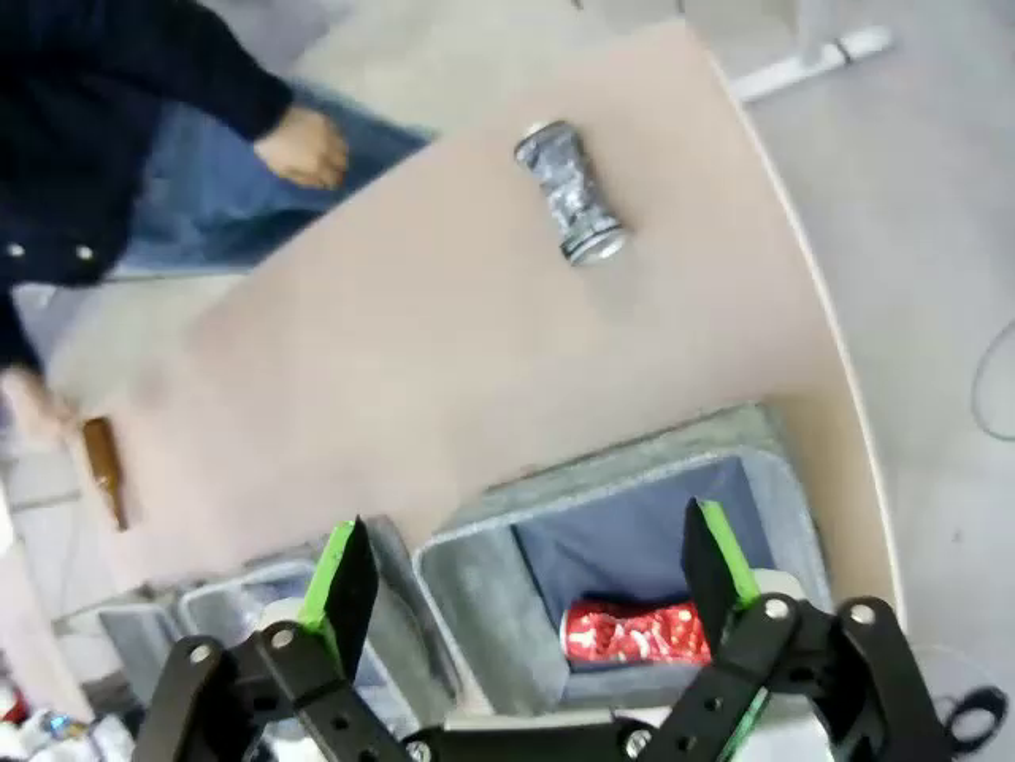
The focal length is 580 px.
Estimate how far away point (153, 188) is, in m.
0.534
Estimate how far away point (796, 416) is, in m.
0.392
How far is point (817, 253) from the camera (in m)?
1.083
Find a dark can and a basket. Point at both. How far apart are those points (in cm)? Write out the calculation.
Dark can: pixel (571, 194), depth ~ 40.5 cm
Basket: pixel (619, 484), depth ~ 34.8 cm
Offset across the image ~ 20.3 cm
Depth offset = 40.5 - 34.8 = 5.7 cm
Total distance = sqrt(offset across the image**2 + depth offset**2) = sqrt(20.3**2 + 5.7**2) = 21.1 cm
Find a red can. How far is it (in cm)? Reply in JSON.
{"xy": [638, 631], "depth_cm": 41.4}
